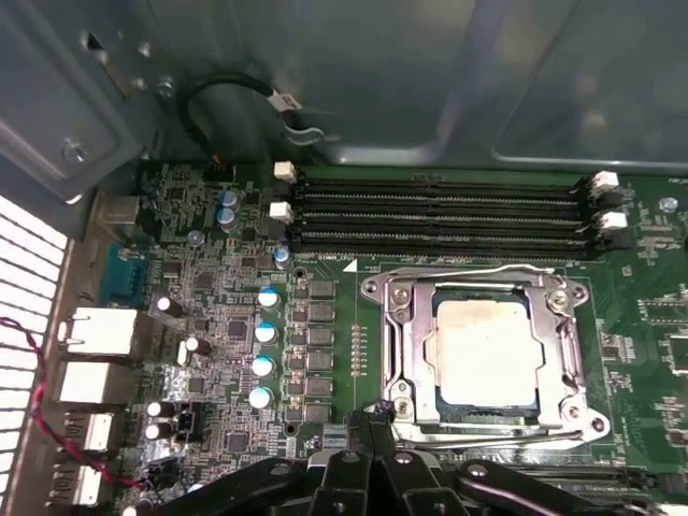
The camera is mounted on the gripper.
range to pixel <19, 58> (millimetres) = 107
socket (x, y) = <403, 355>
